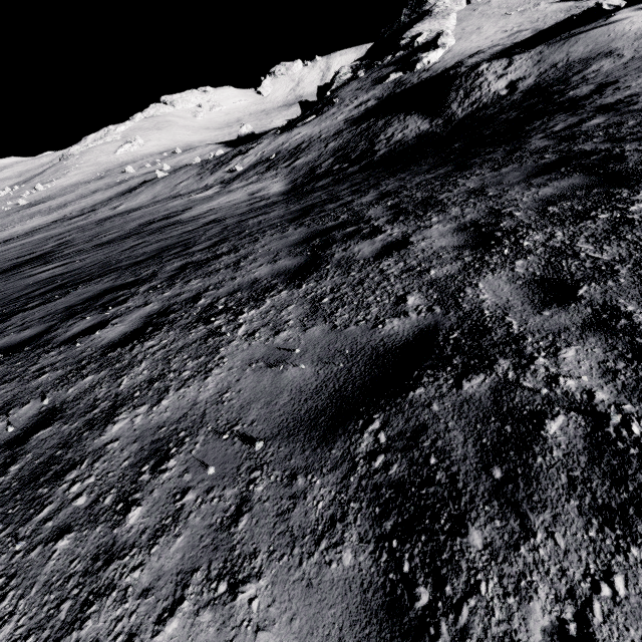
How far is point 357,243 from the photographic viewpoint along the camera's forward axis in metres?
4.63

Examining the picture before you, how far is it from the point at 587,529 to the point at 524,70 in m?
26.4

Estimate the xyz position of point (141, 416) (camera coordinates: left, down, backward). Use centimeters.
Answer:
(129, 69, -231)

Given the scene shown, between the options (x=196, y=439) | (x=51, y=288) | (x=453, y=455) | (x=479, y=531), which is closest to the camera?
(x=479, y=531)

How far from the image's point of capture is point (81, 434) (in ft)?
7.54

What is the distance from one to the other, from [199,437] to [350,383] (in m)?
1.00

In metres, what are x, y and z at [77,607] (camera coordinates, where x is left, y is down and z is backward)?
(0.99, 1.16, -1.30)

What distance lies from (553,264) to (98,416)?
12.6ft

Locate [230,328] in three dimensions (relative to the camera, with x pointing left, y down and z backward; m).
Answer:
(0.91, 0.08, -3.23)

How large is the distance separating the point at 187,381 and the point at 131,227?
1964 cm

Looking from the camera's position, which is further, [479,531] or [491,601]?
[479,531]

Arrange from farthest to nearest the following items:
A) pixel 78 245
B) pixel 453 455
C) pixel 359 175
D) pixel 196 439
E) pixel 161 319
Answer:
pixel 78 245
pixel 359 175
pixel 161 319
pixel 196 439
pixel 453 455

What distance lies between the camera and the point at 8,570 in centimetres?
152

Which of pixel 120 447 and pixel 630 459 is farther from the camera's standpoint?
pixel 120 447

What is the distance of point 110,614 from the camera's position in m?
1.25

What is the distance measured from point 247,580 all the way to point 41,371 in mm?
3542

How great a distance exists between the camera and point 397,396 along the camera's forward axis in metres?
1.85

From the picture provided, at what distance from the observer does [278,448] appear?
1748mm

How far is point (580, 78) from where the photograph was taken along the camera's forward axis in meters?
14.8

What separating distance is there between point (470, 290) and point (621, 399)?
1.35 meters

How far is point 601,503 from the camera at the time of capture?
45.6 inches

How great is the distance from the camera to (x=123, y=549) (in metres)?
1.47

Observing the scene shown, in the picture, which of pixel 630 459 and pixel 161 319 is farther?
pixel 161 319
